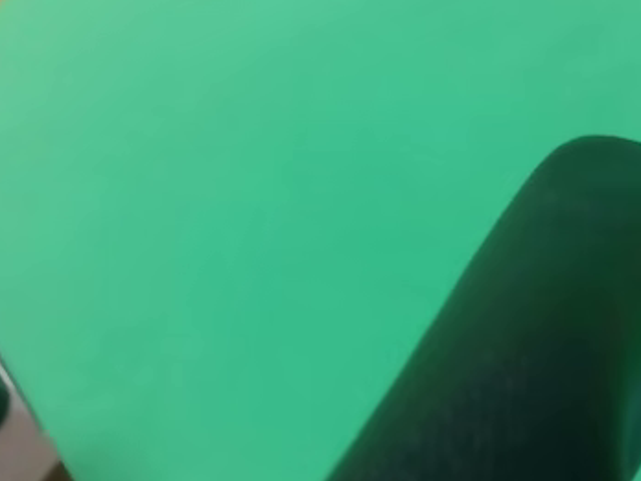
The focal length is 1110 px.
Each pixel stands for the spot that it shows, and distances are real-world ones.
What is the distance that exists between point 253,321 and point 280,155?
0.089 m

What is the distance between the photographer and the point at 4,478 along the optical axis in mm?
1491

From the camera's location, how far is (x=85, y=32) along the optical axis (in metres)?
0.676

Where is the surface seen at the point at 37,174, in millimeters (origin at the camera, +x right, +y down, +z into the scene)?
(-155, -36, 634)

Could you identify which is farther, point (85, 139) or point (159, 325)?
point (85, 139)

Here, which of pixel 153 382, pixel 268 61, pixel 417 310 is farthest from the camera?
pixel 268 61

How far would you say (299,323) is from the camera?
1.606 ft

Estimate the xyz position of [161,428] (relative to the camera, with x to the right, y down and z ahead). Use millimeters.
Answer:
(-71, 84, 501)

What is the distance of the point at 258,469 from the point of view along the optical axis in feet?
1.518

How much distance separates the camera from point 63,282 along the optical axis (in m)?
0.580

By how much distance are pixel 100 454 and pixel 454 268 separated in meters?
0.185

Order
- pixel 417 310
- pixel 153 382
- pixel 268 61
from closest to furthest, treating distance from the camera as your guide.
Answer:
1. pixel 417 310
2. pixel 153 382
3. pixel 268 61

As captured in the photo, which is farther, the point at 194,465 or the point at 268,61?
the point at 268,61

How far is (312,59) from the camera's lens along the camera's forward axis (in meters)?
0.567

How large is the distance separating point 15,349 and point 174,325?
9.9 cm

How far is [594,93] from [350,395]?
0.164 meters

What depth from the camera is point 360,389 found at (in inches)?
17.95

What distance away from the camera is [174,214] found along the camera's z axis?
1.848 ft

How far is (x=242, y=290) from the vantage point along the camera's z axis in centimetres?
51.6

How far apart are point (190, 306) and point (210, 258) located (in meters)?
0.025

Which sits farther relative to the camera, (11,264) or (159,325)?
(11,264)

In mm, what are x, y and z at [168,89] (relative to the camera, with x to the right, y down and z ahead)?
(-81, -81, 612)

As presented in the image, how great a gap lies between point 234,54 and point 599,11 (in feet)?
0.657
